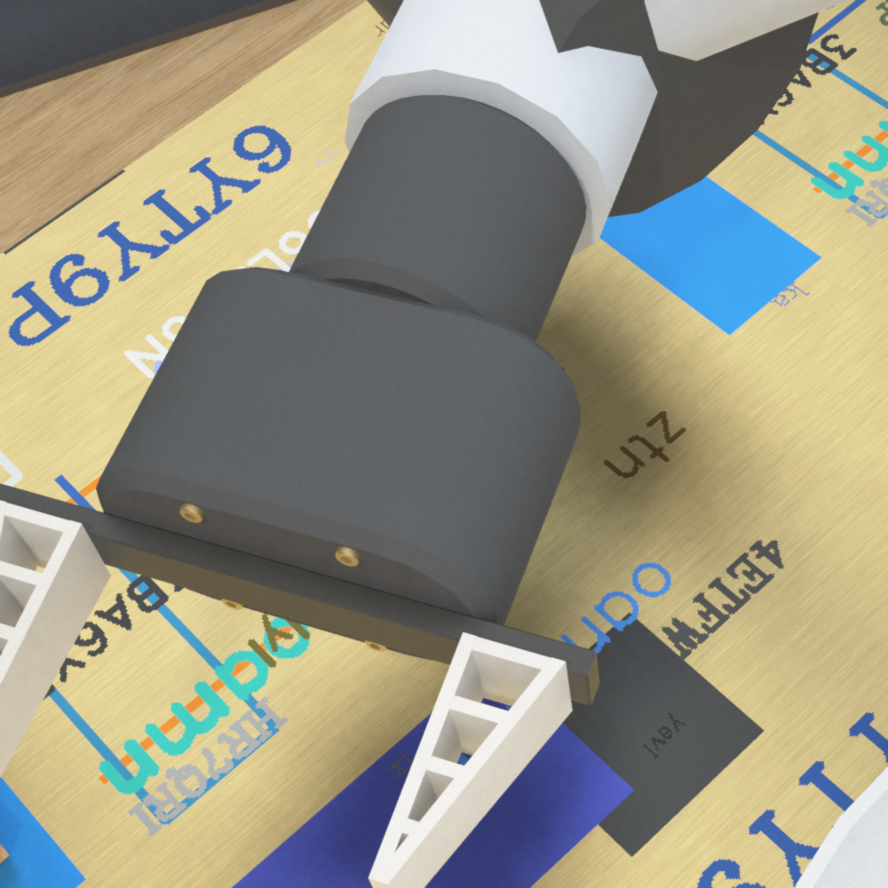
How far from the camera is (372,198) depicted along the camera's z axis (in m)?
0.384

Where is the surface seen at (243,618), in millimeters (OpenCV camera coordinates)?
(-54, 47, 484)

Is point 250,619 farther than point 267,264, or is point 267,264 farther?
point 267,264

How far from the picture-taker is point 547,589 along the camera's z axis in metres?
0.481

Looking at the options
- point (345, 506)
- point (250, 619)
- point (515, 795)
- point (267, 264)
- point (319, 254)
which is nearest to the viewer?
point (345, 506)

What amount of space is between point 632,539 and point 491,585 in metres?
0.145

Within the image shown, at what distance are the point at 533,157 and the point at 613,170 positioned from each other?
0.084ft

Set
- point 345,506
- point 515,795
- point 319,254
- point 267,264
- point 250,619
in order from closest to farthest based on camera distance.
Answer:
point 345,506, point 319,254, point 515,795, point 250,619, point 267,264

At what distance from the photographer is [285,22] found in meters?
1.864

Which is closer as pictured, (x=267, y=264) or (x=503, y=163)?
(x=503, y=163)

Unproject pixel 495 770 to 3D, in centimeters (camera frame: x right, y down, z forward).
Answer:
(1.0, 6.2, 33.6)

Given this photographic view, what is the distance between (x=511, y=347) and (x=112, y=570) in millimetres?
179

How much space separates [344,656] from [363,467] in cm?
13.7

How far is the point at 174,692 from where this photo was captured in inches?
18.66

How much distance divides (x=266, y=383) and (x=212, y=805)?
0.142m

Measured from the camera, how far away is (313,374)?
0.362 meters

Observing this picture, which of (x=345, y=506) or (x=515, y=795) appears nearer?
(x=345, y=506)

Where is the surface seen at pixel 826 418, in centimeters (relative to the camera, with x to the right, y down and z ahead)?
(10.8, -0.7, 50.3)

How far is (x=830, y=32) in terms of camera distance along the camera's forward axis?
58.5 cm

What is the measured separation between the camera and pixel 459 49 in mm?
397

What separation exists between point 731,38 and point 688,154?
4.6 cm

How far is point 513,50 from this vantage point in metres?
0.395

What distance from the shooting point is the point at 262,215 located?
0.563 meters
